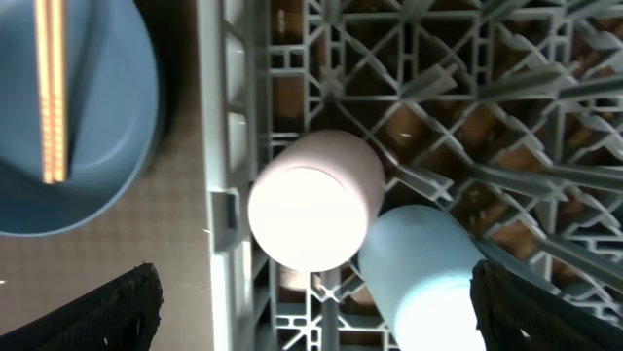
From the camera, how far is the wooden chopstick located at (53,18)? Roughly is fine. 20cm.
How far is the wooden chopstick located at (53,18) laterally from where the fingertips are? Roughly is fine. Left: 17cm.
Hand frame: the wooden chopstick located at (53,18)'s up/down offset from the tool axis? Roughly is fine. Up: 8cm.
